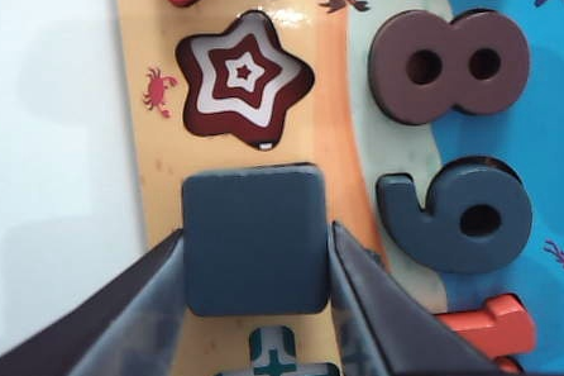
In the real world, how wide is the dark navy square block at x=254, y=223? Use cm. Approx. 3.0 cm.
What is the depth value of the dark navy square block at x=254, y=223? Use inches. Approx. 4.8 in.
